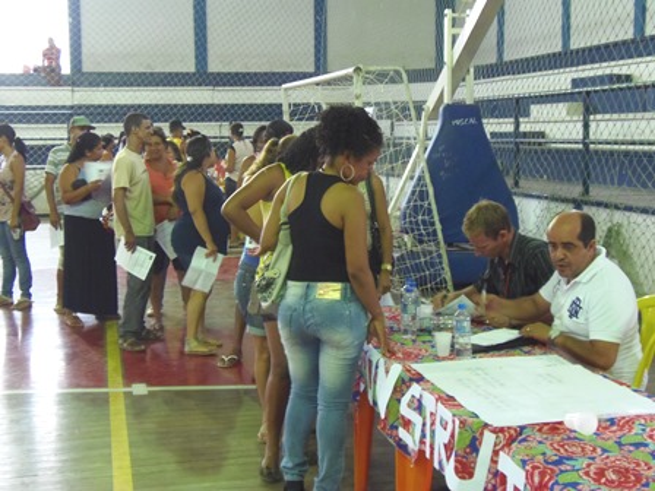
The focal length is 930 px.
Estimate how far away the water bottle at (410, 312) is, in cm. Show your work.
Edge pixels: (411, 279), (408, 337)
Actual span ≈ 23.2 cm
Span in the image = √((411 − 408)² + (337 − 279)²) = 58 px
Depth = focal length × actual span ÷ span in the image = 930 × 23.2 ÷ 58 = 372.0 cm
